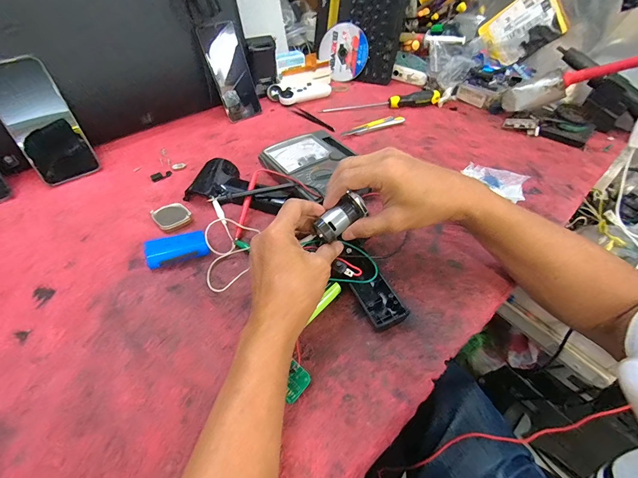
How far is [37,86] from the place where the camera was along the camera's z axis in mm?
437

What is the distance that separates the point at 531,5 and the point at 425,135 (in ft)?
1.125

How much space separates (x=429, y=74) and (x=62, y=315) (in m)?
0.763

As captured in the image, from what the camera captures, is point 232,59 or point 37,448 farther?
point 232,59

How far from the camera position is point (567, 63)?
1.947ft

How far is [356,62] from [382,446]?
727mm

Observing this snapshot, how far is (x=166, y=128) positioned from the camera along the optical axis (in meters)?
0.596

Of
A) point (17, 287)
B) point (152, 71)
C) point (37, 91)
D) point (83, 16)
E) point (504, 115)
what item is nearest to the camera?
point (17, 287)

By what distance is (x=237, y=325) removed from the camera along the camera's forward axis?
0.316 m

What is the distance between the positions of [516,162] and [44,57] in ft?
2.496

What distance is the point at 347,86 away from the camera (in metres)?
0.730

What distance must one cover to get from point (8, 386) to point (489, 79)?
0.841 metres

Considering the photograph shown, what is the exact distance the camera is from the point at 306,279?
0.903ft

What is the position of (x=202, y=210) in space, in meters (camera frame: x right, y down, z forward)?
(-0.161, -0.040, 0.446)

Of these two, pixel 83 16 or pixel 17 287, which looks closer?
pixel 17 287

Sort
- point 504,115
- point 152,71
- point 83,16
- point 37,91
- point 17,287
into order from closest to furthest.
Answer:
point 17,287 → point 37,91 → point 83,16 → point 152,71 → point 504,115

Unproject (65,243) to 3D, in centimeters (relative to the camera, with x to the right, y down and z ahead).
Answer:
(-30.4, 0.5, 38.6)

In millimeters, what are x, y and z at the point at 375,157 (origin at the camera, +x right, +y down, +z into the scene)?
(53, -77, 304)

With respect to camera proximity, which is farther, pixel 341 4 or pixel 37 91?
pixel 341 4

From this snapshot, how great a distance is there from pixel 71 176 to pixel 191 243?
0.865 ft

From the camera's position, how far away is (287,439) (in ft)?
0.830

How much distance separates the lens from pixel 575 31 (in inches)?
24.01

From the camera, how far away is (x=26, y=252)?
0.376 m
